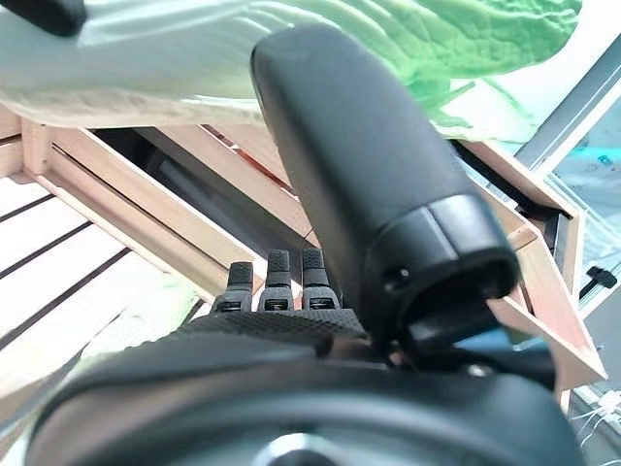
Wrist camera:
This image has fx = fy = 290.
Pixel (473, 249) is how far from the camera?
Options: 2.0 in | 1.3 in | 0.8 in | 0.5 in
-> 2.0 in
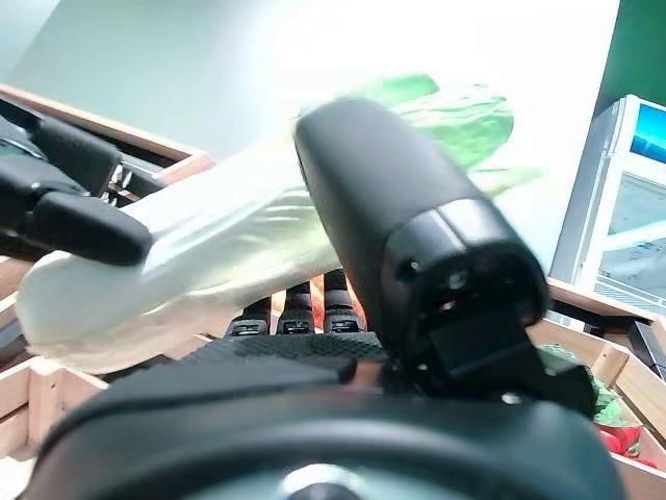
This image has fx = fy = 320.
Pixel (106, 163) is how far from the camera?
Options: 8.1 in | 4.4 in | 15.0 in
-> 8.1 in
